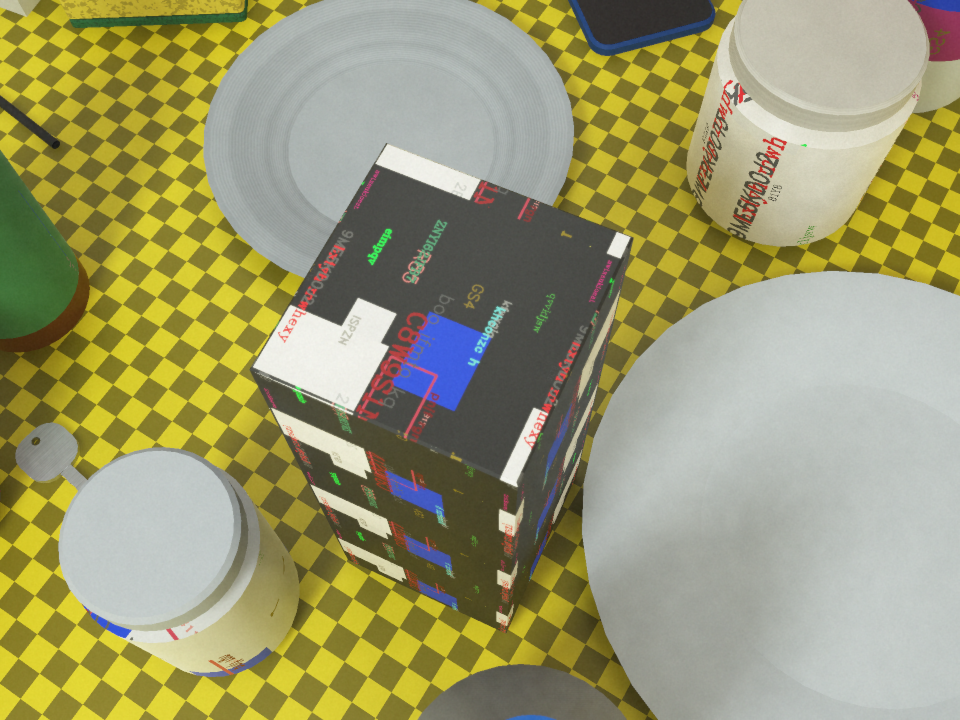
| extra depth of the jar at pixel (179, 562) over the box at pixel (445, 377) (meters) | 0.076 |
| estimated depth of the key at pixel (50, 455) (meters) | 0.465 |
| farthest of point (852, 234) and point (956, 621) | point (852, 234) |
